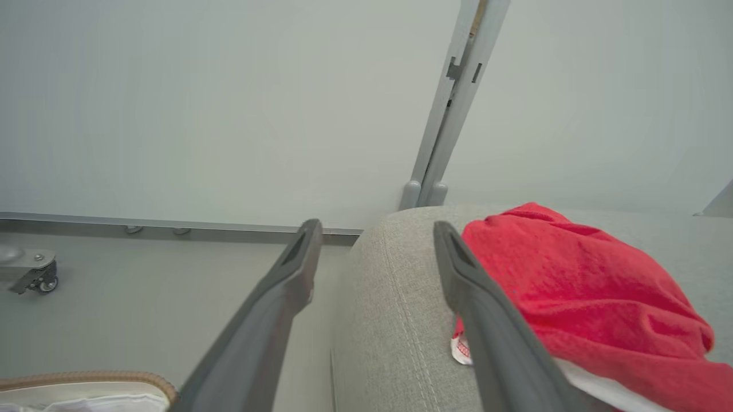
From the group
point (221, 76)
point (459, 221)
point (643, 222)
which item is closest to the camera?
point (459, 221)

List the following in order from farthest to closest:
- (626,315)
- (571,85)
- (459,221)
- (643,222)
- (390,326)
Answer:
(571,85) > (643,222) > (459,221) > (390,326) > (626,315)

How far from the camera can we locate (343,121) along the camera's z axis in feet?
1.799

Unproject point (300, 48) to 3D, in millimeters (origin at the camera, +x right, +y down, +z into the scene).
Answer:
(-109, -262, 466)

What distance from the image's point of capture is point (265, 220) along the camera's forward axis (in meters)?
0.667

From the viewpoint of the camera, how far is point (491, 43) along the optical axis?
1.639 ft

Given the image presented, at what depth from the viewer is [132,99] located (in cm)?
47.6

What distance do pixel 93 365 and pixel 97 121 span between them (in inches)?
16.71

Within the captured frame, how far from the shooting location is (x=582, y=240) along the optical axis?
0.198 meters

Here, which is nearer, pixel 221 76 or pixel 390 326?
pixel 390 326

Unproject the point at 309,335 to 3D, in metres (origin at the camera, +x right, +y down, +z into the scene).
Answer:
(-0.111, 0.258, 0.556)

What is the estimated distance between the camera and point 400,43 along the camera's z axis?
480 millimetres

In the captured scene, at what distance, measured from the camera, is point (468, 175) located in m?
0.663

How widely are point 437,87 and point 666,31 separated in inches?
18.16

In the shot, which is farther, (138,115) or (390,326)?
(138,115)

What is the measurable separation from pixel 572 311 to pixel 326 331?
481 mm

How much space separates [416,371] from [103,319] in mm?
615

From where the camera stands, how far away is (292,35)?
0.453 meters

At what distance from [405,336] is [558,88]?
0.588 meters

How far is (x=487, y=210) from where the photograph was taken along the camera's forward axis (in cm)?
38.8

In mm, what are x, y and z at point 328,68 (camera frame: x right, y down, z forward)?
(-65, -240, 490)

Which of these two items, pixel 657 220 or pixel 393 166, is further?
pixel 393 166

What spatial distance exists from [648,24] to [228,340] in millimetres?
803
